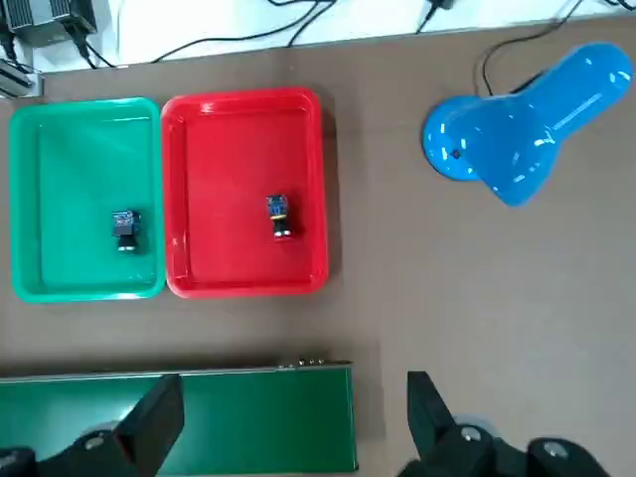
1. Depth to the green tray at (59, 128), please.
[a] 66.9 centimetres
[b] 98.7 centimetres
[a]
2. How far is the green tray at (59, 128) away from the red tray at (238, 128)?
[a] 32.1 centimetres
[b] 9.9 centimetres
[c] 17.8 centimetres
[a]
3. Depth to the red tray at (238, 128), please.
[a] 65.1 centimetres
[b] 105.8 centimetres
[a]
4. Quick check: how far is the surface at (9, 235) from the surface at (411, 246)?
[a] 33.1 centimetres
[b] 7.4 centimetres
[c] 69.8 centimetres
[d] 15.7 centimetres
[c]
